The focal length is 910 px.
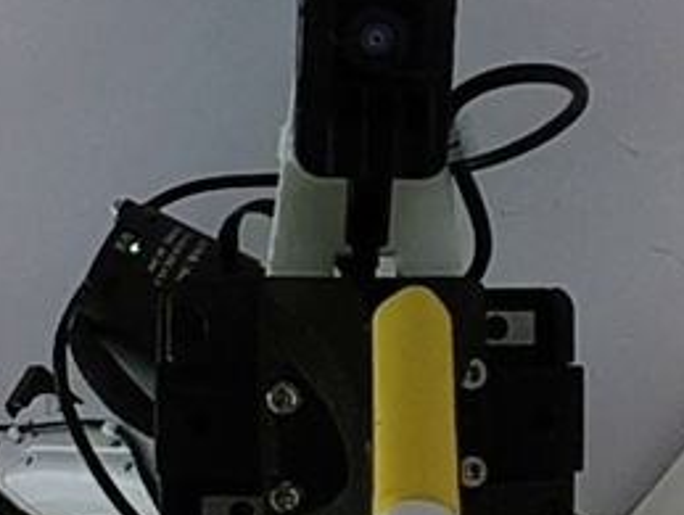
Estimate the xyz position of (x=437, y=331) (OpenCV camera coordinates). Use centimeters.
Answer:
(1.4, 1.1, 13.1)

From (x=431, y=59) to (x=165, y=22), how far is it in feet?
1.488

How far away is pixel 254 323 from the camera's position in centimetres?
20.5

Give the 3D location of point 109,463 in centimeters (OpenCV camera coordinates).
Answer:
(-10.9, 9.6, 41.0)

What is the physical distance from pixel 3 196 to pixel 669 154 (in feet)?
1.622

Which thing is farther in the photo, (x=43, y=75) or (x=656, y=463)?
(x=656, y=463)

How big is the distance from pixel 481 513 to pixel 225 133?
0.468 metres

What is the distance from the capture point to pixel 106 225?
2.148ft

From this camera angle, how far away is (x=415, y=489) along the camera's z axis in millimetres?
111

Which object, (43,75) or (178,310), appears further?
(43,75)

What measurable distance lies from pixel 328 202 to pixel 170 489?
8.0 centimetres

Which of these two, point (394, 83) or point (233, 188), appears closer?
point (394, 83)

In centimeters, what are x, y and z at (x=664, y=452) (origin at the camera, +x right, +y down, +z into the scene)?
(26.1, 16.4, 70.4)

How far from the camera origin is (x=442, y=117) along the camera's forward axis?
8.05 inches

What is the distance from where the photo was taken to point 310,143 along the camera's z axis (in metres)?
0.207

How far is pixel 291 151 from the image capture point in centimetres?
22.0

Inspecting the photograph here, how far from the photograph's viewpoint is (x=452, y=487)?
11.3 centimetres

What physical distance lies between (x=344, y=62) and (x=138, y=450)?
0.246 meters

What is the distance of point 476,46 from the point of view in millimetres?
613

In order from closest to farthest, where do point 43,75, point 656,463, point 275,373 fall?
1. point 275,373
2. point 43,75
3. point 656,463

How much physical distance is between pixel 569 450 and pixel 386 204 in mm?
75

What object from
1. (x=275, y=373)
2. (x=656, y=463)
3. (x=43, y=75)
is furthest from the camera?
(x=656, y=463)

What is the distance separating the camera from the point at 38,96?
2.063 feet
